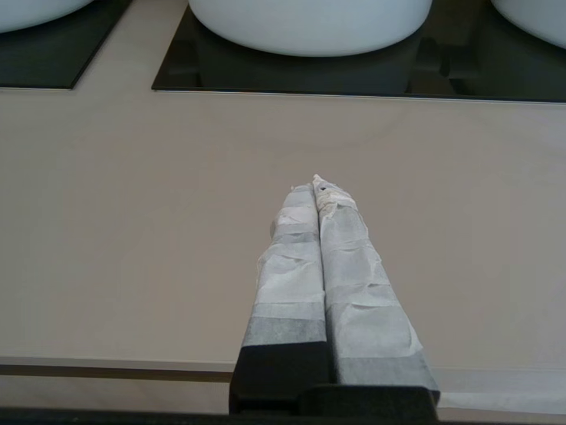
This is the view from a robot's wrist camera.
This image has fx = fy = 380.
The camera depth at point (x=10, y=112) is 0.359 m.
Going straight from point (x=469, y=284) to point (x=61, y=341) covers 0.254 m.
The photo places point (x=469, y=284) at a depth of 0.243 m.
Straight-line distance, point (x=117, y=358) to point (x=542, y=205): 0.310 m.
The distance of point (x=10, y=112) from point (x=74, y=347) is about 0.261 m.
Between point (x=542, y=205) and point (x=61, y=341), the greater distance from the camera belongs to point (x=542, y=205).
